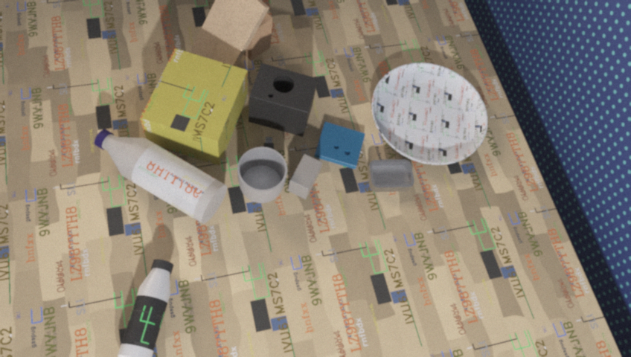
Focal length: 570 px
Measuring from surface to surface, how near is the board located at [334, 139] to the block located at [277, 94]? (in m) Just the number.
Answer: 0.03
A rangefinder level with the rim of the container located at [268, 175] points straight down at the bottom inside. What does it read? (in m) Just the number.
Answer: 0.05
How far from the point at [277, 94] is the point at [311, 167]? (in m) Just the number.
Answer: 0.13
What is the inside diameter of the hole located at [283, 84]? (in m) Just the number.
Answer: 0.03
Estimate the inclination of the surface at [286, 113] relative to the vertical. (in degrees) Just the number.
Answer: 0
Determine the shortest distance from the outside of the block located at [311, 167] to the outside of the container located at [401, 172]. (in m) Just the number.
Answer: 0.08
